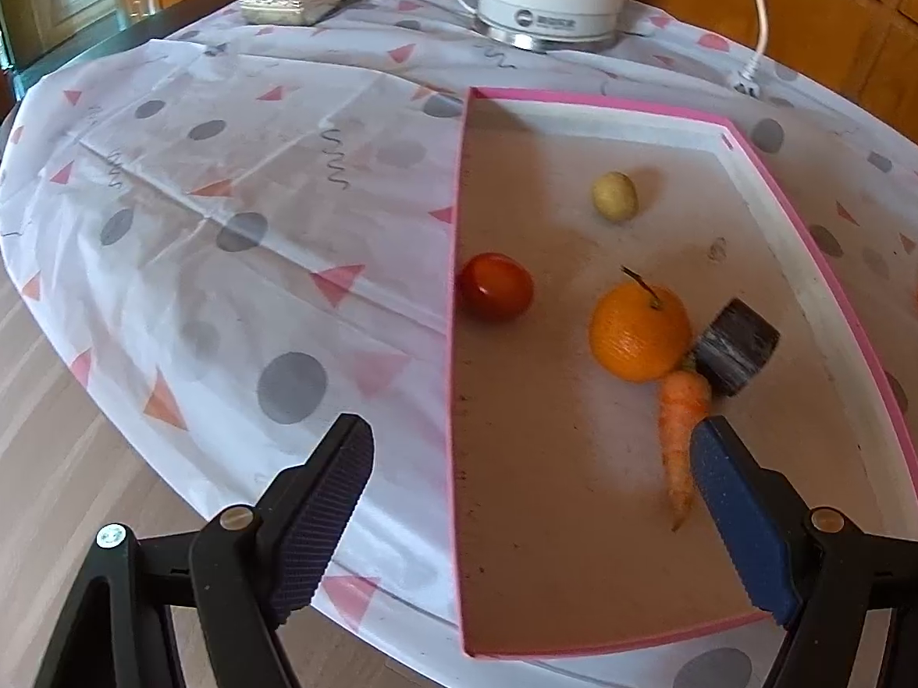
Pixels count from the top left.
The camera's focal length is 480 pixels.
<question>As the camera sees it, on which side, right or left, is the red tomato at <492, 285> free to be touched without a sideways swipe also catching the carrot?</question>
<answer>Left</answer>
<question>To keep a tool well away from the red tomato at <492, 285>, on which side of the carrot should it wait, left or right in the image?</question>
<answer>Right</answer>
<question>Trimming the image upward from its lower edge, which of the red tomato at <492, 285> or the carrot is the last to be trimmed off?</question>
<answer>The red tomato</answer>
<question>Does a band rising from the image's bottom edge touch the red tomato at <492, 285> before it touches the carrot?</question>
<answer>No</answer>
